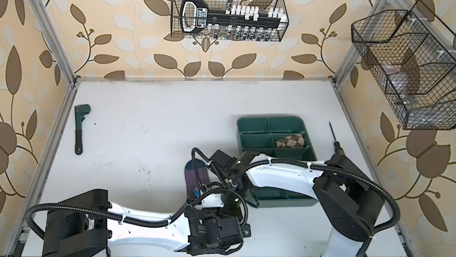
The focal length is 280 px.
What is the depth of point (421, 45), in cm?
77.8
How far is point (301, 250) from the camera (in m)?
0.80
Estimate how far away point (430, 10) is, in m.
0.77
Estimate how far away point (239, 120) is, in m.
1.00
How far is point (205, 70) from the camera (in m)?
1.23
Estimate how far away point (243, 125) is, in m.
1.01
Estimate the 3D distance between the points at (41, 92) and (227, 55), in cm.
73.9
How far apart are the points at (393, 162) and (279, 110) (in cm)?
40.9
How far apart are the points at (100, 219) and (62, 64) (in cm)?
89.1
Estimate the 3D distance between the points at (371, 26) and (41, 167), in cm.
120.1
